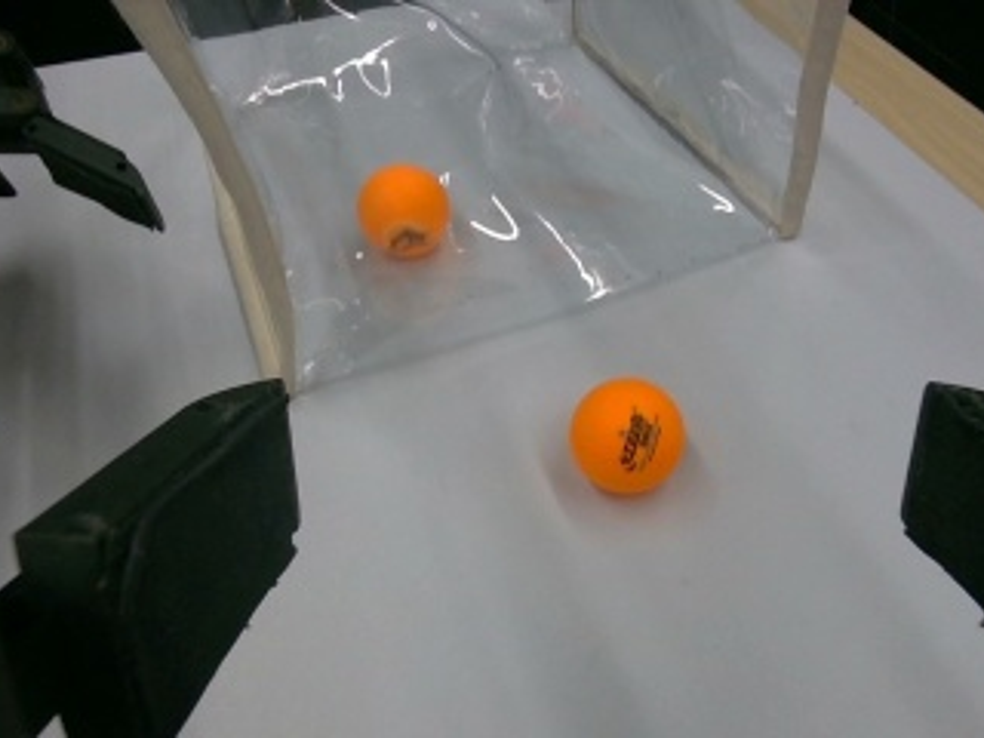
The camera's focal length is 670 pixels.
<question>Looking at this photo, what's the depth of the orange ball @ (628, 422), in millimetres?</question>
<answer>Estimated at 217 millimetres.</answer>
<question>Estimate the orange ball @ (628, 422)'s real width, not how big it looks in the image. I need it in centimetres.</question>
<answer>Best guess: 3.8 centimetres.</answer>
